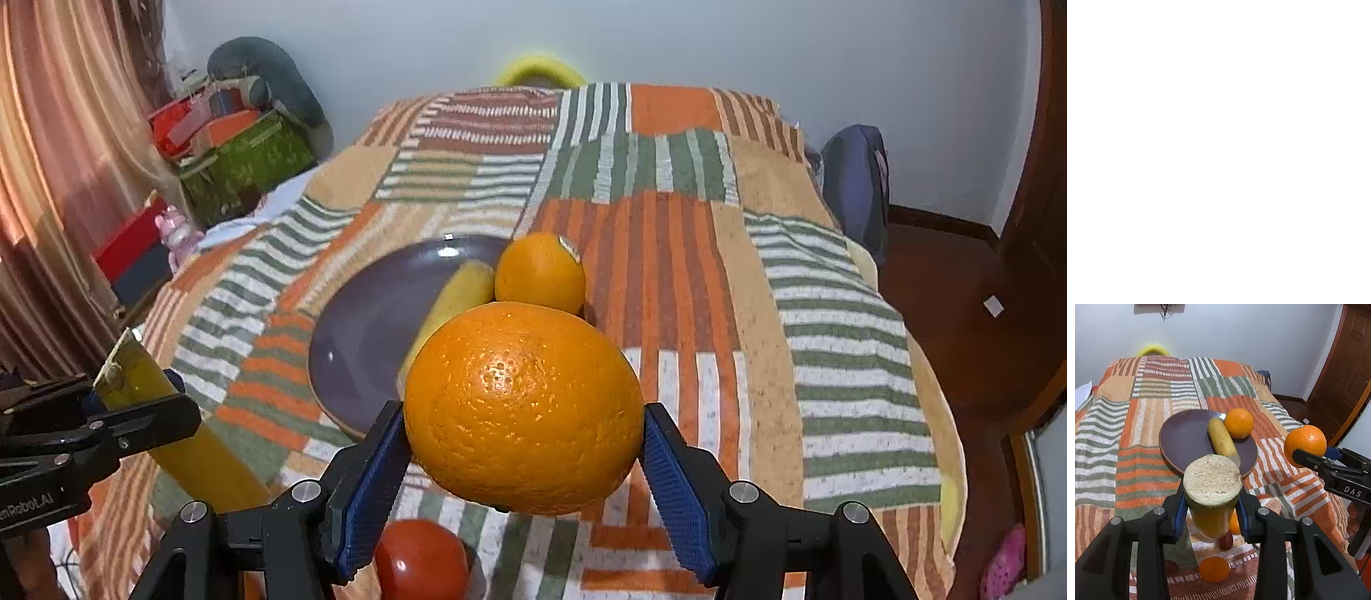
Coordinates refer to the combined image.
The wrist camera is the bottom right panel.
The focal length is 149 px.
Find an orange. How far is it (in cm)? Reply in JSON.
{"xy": [1239, 423], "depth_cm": 29.2}
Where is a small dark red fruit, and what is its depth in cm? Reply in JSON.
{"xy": [1226, 541], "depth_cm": 16.6}
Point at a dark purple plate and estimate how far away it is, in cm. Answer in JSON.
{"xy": [1185, 439], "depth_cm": 28.3}
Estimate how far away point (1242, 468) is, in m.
0.26
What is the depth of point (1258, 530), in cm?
6.6
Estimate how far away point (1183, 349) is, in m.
1.08
